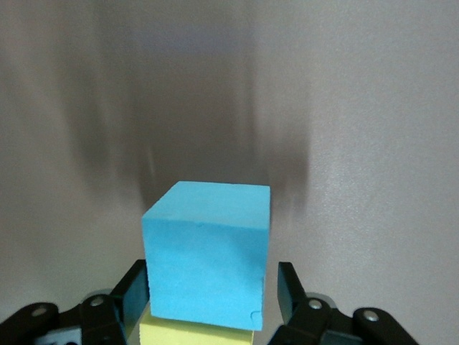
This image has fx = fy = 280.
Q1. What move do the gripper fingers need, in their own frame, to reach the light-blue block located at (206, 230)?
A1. Head 0.0 inches to the left, 1.6 inches up and 1.5 inches back.

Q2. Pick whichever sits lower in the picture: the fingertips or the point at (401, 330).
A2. The point at (401, 330) is lower in the picture.

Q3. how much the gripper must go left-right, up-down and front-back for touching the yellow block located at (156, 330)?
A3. It's 1.1 inches to the left, 0.6 inches down and 1.0 inches back.

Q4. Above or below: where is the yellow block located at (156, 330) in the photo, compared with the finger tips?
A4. In the photo, the yellow block located at (156, 330) is below the finger tips.

